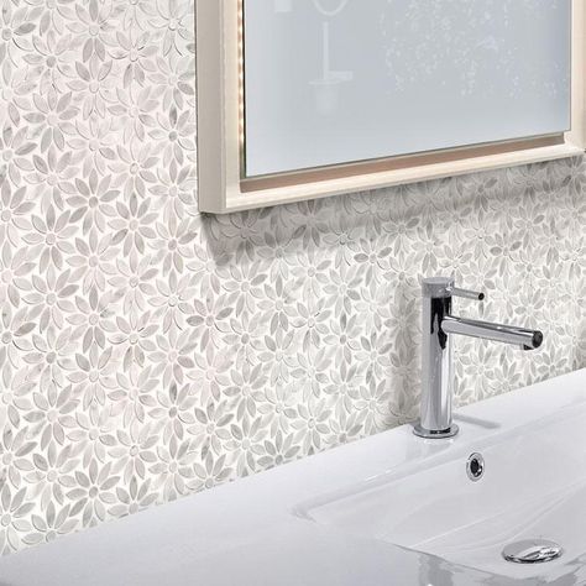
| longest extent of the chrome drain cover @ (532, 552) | 6 cm |
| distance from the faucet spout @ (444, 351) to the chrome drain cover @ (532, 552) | 25 cm |
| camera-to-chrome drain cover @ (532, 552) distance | 207 cm |
